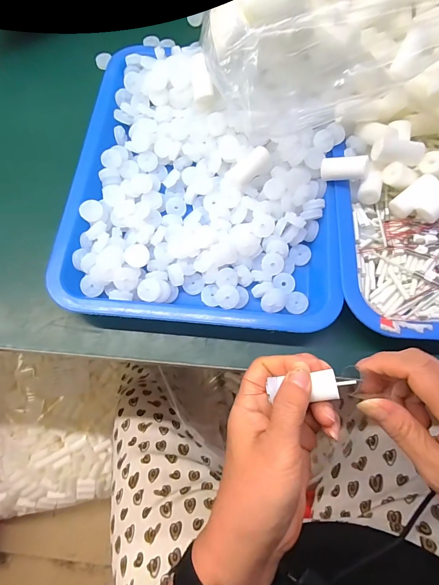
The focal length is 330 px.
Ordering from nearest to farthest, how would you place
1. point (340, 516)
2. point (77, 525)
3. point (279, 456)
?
point (279, 456) < point (340, 516) < point (77, 525)

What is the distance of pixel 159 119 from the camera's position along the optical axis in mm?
365

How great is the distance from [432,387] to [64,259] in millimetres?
303

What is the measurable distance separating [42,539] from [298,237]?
3.495 ft

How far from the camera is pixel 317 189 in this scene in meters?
0.321

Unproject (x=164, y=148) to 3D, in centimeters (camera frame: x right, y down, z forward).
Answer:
(-5.8, -15.2, 35.1)

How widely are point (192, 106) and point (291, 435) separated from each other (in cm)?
33.2

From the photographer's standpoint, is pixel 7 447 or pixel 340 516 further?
pixel 7 447

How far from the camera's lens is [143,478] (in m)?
0.466

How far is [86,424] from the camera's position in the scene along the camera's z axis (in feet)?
2.551

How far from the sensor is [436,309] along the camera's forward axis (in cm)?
29.7

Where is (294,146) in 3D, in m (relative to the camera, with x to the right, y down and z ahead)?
(0.072, -0.140, 0.319)

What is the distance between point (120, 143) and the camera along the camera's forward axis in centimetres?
36.5

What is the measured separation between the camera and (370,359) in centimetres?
23.7

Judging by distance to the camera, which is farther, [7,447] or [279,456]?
[7,447]

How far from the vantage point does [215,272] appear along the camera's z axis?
30.4cm

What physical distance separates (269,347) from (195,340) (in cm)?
6.9

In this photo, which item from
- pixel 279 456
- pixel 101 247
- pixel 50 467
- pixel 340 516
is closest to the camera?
pixel 279 456

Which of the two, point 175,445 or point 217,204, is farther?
point 175,445

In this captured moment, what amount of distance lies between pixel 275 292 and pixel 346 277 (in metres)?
0.063

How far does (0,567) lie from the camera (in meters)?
0.872

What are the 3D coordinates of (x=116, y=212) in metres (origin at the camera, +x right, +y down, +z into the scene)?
(-0.100, -0.078, 0.324)

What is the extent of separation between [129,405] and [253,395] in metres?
0.389
